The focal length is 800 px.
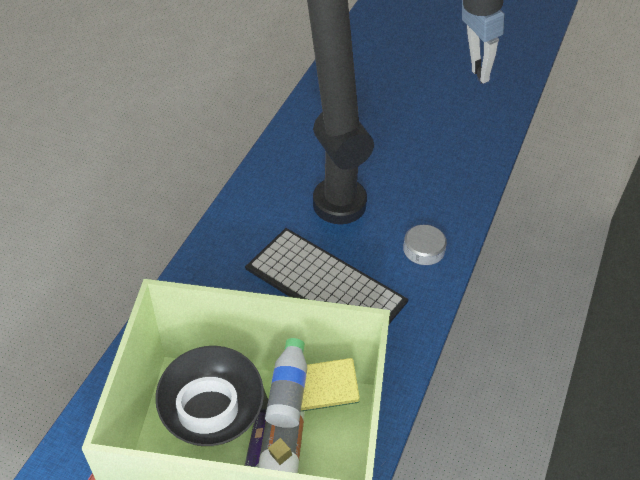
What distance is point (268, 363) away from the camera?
4.651 feet

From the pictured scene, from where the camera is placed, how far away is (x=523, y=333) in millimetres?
2470

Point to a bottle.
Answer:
[287, 386]

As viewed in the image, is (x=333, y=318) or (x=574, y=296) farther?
(x=574, y=296)

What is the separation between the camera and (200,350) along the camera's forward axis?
123.9 centimetres

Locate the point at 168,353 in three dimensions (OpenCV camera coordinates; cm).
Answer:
(-27.3, 20.5, 144.1)

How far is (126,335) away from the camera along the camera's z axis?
1222 millimetres

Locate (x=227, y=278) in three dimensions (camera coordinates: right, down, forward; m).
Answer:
(-0.183, 0.076, 1.576)

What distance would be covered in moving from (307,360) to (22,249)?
1595mm

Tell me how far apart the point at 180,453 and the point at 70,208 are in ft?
5.40

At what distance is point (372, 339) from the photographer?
4.314ft

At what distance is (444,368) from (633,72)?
172.6 centimetres

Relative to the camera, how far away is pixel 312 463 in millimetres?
1323

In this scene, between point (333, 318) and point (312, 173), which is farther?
point (312, 173)

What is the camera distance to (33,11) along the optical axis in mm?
3542

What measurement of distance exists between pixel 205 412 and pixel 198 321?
177 millimetres

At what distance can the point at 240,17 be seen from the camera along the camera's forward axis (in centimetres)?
354.4
